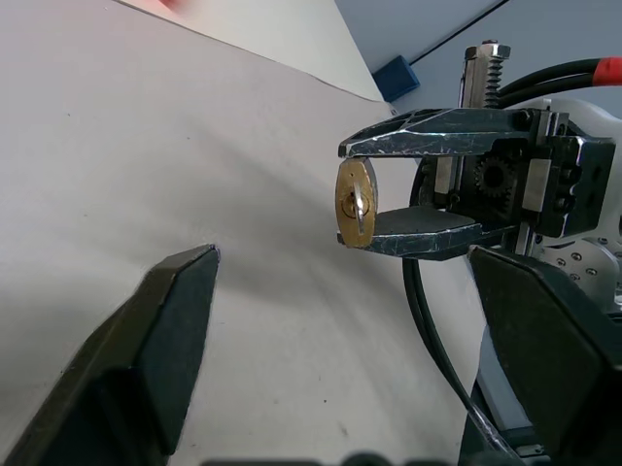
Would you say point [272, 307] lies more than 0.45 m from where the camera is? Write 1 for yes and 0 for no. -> 0
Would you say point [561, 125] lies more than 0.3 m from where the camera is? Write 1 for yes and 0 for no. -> 0
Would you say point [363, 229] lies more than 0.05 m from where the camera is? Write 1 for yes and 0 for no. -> 1
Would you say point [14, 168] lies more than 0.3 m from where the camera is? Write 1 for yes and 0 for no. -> 0
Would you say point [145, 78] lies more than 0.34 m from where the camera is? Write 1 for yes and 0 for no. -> 0
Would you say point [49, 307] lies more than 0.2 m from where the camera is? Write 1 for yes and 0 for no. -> 0
